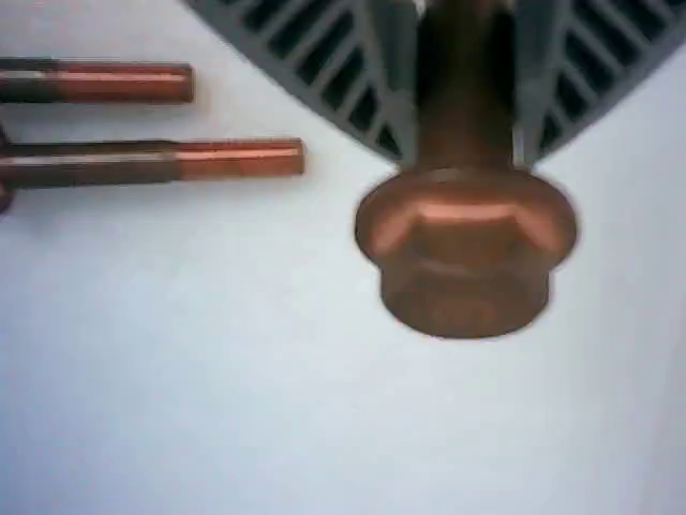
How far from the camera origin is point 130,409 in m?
0.242

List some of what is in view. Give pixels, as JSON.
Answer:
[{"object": "bolt", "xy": [466, 251]}, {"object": "sheet", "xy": [213, 376]}]

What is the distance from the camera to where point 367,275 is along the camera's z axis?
24.1 centimetres
